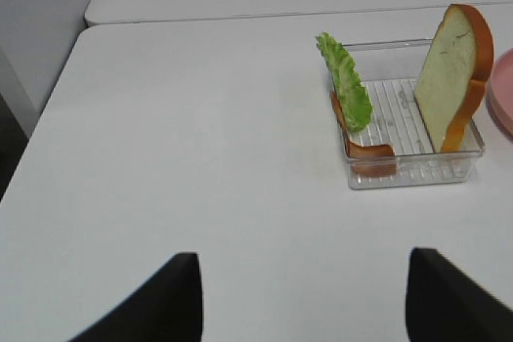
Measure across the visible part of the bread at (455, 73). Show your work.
Physical span ≈ 13.8 cm
Endpoints: (431, 140), (478, 11)
Span in pixels = √((478 − 431)² + (140 − 11)²) = 137 px
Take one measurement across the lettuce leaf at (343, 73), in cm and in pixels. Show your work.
Physical span ≈ 11.4 cm
Endpoints: (329, 34), (363, 127)
Span in pixels = √((363 − 329)² + (127 − 34)²) = 99 px
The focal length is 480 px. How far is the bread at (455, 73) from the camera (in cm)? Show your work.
Depth = focal length × physical span / span in pixels = 480 × 13.8 / 137 = 48.4 cm
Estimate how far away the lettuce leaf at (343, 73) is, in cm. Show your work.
Depth = focal length × physical span / span in pixels = 480 × 11.4 / 99 = 55.3 cm
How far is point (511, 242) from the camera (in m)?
0.443
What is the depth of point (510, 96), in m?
0.570
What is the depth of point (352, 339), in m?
0.383
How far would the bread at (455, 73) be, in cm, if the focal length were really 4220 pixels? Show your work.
Depth = focal length × physical span / span in pixels = 4220 × 13.8 / 137 = 425.1 cm
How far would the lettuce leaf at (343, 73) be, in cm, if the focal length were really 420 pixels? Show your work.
Depth = focal length × physical span / span in pixels = 420 × 11.4 / 99 = 48.4 cm
